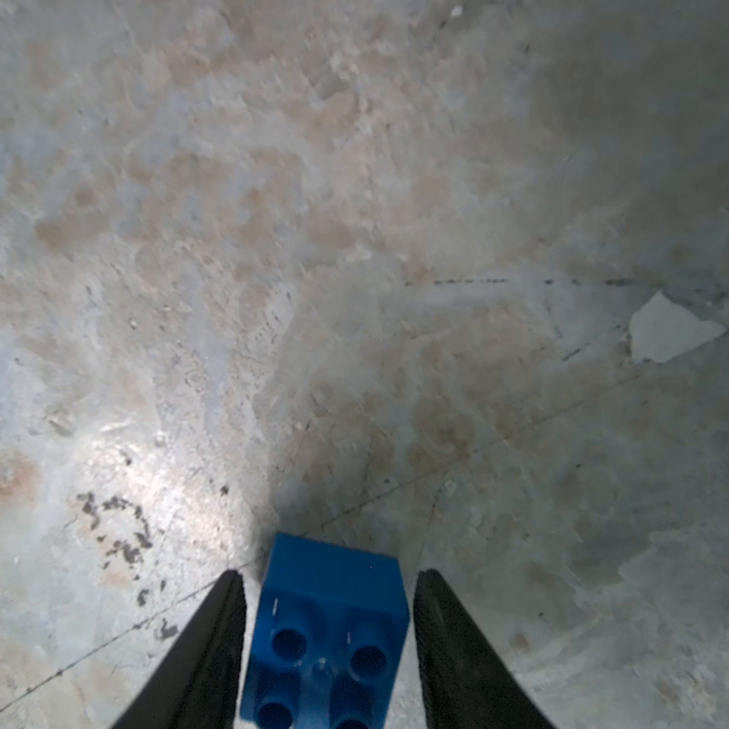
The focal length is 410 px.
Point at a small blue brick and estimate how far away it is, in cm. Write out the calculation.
Position in the image: (331, 611)
Opposite edges: (254, 627), (399, 659)
Span in pixels = √((399 − 254)² + (659 − 627)²) = 148 px
Real span ≈ 3.0 cm
Depth = focal length × real span / span in pixels = 410 × 3.0 / 148 = 8.3 cm
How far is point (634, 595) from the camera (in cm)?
10.6
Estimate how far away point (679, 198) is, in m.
0.093
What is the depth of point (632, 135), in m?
0.091
